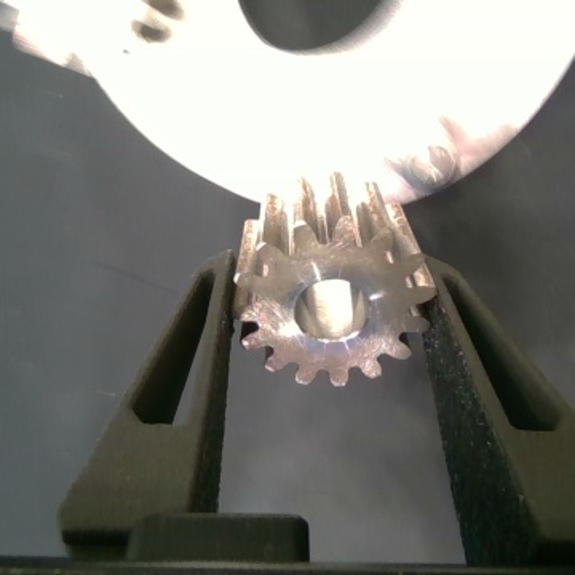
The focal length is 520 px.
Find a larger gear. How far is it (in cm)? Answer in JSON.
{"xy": [333, 278], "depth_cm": 10.2}
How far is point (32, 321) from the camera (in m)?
0.214
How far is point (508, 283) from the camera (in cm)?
17.5
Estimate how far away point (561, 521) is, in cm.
6.3
